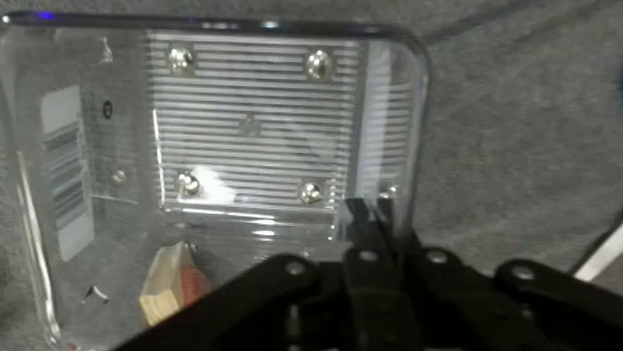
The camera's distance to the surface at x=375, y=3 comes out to 26.5 cm.
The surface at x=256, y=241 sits 24.2 cm from the camera.
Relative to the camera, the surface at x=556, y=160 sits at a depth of 30.6 cm.
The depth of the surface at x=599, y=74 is 28.6 cm.
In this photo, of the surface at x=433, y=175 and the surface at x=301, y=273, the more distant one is the surface at x=433, y=175.
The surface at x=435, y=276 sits 12.1 cm from the camera.
